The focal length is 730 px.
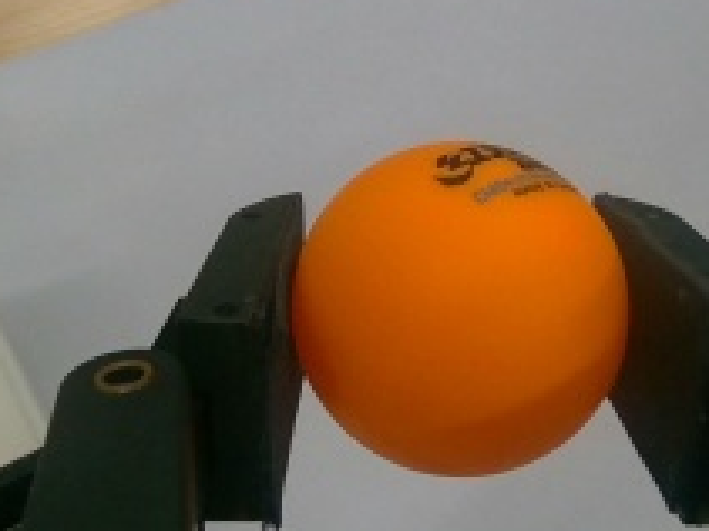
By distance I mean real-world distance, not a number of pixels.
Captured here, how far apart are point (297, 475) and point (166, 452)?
0.192 m

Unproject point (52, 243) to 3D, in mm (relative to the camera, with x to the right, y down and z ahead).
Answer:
(-114, -8, 276)

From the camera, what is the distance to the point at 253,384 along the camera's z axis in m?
0.076

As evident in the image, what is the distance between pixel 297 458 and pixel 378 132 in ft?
0.475

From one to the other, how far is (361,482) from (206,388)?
18.2cm

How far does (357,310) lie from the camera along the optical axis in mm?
82

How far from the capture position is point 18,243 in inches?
10.79

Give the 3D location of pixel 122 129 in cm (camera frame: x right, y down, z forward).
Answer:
(-9.6, -5.7, 30.3)

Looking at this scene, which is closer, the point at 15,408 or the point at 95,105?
the point at 15,408

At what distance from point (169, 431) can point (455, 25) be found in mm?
327

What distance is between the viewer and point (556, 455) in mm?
260

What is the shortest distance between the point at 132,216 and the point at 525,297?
0.762 ft

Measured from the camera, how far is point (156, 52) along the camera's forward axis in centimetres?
32.4

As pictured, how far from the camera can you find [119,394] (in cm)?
6.9

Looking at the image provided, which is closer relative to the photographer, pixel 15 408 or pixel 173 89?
pixel 15 408

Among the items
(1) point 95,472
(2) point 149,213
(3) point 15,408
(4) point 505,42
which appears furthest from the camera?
(4) point 505,42

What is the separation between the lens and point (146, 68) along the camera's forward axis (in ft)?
1.048

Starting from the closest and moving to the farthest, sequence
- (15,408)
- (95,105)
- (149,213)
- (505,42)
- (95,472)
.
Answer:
(95,472) → (15,408) → (149,213) → (95,105) → (505,42)

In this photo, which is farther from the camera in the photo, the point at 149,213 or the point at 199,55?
the point at 199,55

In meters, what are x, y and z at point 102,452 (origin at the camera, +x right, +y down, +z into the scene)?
(-0.021, 0.016, 0.062)

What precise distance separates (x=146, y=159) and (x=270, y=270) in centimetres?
22.9

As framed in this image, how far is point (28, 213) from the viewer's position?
28.0 centimetres

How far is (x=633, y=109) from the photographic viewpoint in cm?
34.4
